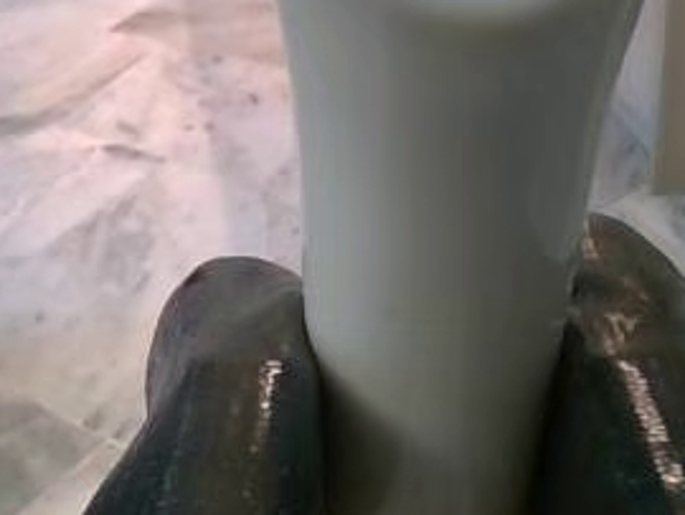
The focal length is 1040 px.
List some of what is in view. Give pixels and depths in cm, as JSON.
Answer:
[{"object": "broom handle", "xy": [455, 156], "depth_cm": 6.5}]

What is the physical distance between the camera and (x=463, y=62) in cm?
6.1

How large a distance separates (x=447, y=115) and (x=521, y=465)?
3.4cm

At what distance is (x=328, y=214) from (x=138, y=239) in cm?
134.8

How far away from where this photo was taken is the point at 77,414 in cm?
115.1

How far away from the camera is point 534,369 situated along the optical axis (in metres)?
0.077

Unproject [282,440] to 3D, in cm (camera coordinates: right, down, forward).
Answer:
(-0.4, 1.2, 6.8)

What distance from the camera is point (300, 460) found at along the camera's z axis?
0.069m

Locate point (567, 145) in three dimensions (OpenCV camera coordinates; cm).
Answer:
(1.6, -0.8, 7.2)

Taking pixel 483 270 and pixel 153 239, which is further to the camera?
pixel 153 239

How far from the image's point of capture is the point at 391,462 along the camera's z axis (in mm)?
82

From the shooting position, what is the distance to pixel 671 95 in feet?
4.034

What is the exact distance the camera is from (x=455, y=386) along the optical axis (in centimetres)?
7.6

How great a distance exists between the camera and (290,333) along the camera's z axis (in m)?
0.079

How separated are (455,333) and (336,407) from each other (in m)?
0.013
